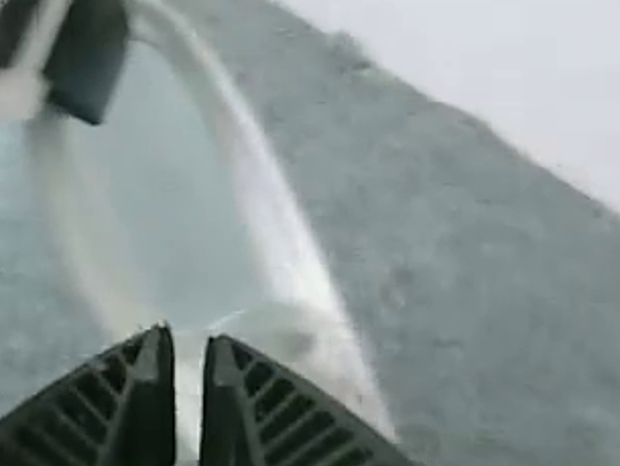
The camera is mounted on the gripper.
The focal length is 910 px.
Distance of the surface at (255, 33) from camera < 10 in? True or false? False
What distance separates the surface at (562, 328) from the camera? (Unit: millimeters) Looks like 432 mm.
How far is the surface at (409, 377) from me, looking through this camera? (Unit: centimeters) 39.3 cm.
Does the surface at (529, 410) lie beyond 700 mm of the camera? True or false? False
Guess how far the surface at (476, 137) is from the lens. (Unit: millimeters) 538 mm from the camera.
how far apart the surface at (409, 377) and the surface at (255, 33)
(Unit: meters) The distance is about 0.284 m.
